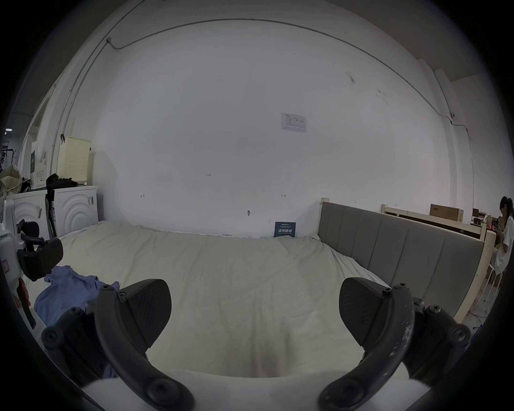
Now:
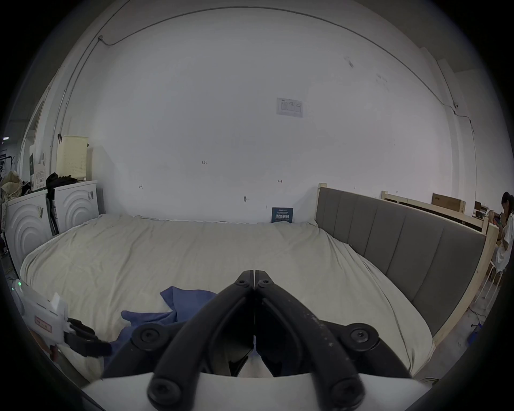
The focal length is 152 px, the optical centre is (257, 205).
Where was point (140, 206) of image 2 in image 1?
[141, 216]
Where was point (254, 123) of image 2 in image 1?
[259, 137]
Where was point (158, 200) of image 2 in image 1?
[160, 210]
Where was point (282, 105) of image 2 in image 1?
[286, 120]
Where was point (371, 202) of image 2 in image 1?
[374, 217]
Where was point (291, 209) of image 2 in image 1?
[293, 224]
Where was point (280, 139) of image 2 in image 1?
[284, 154]
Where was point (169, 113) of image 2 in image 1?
[174, 123]
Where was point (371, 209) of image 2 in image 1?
[375, 224]
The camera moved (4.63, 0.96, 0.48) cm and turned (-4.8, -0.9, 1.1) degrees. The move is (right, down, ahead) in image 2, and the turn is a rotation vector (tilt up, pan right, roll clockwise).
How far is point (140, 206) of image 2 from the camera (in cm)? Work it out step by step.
Same point in image 1: (141, 216)
Lens distortion: too large to triangulate
Estimated depth ≈ 116.0 cm
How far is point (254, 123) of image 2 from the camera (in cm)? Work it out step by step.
Same point in image 1: (259, 137)
Lens distortion: too large to triangulate
Estimated depth ≈ 109.5 cm
